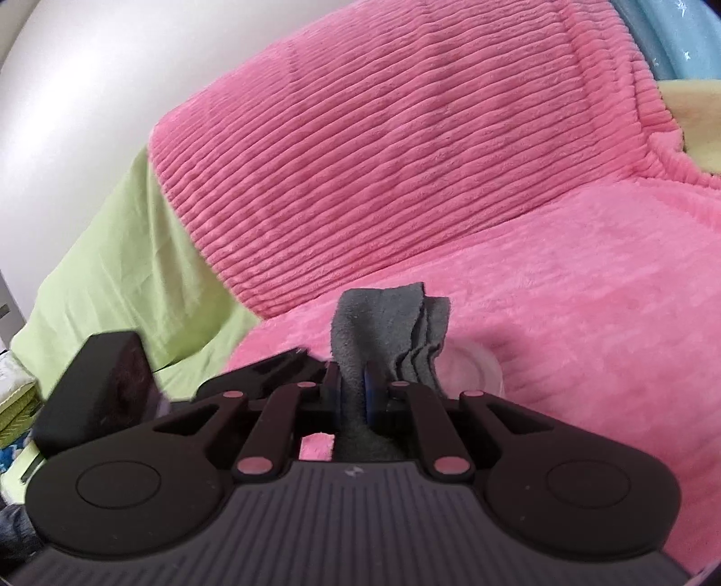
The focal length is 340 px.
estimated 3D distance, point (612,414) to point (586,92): 465 mm
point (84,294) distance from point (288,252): 644 mm
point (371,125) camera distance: 446 mm
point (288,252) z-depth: 540 mm
